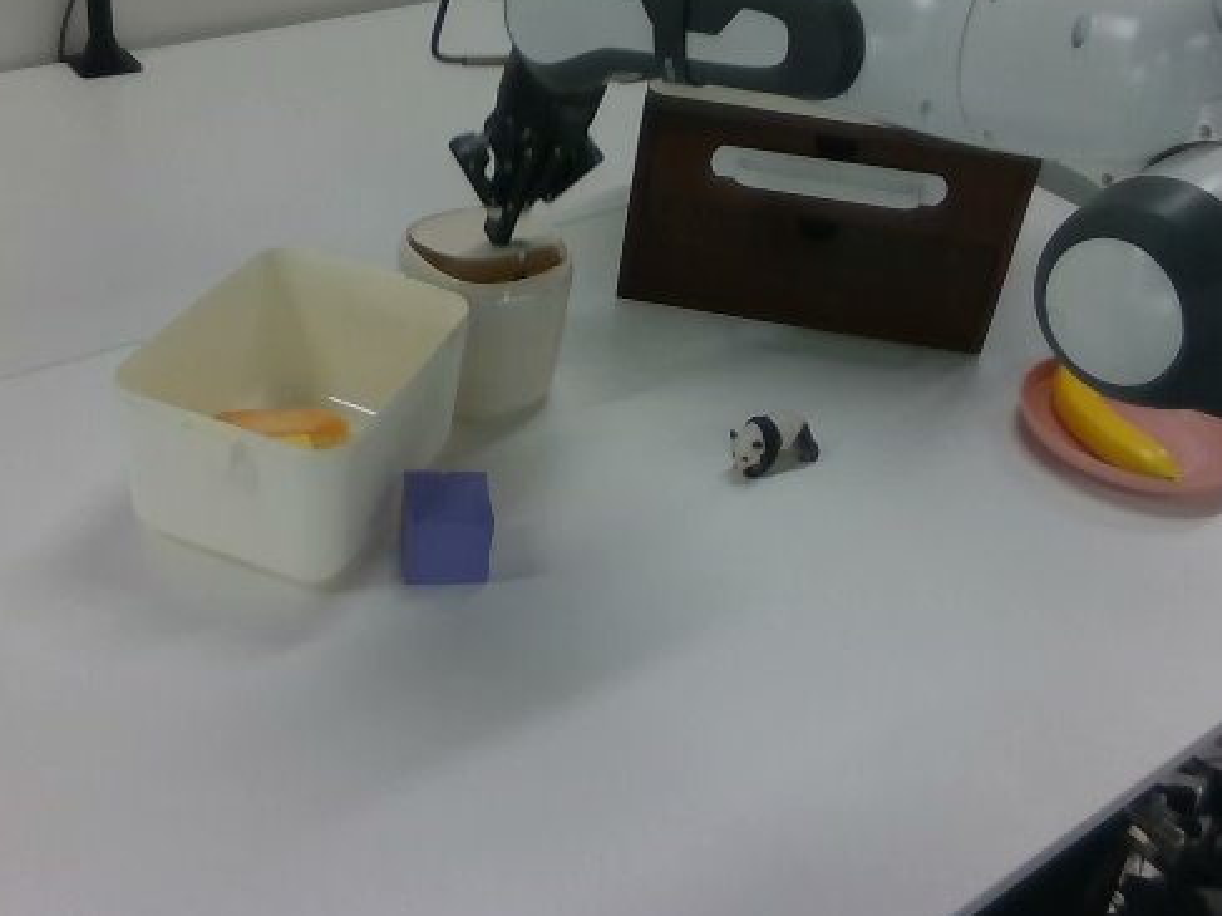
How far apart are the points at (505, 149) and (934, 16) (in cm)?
42.9
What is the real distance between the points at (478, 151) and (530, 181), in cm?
5.6
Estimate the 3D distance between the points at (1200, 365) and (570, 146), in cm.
59.1
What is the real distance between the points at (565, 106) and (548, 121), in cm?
1.7
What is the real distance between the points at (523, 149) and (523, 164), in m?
0.02
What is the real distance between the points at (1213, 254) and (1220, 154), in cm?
7.2
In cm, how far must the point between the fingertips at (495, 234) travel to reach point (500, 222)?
2.3
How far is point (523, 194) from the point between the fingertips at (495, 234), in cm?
5.2
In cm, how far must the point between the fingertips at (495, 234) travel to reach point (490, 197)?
5.9
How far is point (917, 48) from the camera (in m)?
0.76
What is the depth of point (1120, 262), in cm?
64.7
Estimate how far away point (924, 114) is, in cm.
77.9
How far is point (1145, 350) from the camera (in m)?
0.65
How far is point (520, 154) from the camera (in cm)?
112.5
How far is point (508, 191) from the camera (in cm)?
115.9
